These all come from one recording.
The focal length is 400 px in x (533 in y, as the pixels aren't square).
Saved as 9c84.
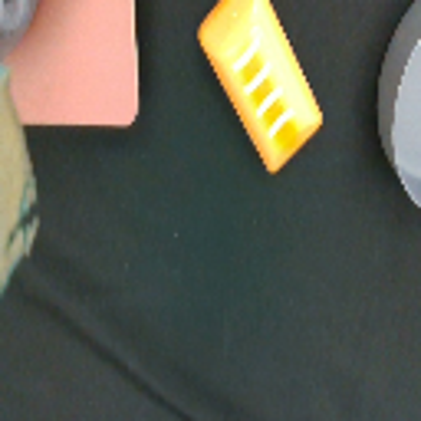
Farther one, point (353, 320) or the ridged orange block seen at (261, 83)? point (353, 320)
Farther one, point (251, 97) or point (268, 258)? point (268, 258)
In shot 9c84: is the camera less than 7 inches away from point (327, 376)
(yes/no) no
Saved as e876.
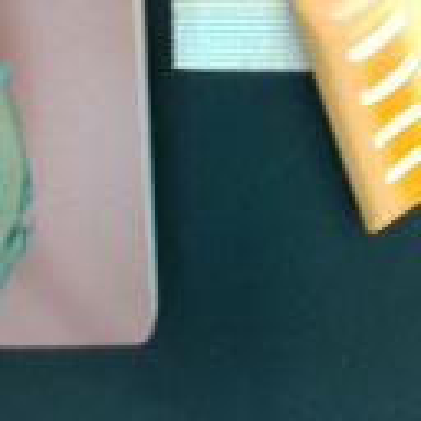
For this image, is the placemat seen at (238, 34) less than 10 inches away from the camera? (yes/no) yes
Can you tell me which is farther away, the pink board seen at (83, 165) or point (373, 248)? point (373, 248)
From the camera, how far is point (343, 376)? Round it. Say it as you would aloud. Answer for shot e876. nine inches
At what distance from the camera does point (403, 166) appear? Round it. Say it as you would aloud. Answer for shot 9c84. twelve inches
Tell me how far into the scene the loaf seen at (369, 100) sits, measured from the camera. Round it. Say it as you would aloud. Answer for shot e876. six inches
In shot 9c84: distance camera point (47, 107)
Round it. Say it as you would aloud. ten inches
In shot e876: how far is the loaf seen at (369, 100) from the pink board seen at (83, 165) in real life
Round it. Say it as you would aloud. five inches
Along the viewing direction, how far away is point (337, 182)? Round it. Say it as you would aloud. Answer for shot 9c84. twelve inches
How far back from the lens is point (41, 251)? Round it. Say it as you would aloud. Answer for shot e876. seven inches
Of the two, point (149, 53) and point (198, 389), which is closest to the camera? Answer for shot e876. point (149, 53)
